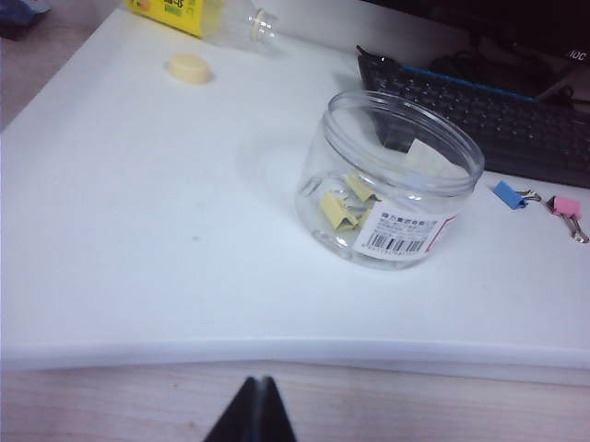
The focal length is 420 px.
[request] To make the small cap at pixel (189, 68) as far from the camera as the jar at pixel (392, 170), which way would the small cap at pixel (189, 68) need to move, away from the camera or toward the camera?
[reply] toward the camera
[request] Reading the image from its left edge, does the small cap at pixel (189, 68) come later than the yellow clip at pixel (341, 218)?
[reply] no
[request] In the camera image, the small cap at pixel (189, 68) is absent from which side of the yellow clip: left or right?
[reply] right
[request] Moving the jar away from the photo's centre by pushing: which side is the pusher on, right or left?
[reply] left
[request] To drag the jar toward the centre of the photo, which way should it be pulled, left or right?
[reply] left
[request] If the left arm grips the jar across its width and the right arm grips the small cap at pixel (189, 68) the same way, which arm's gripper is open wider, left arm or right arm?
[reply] left arm
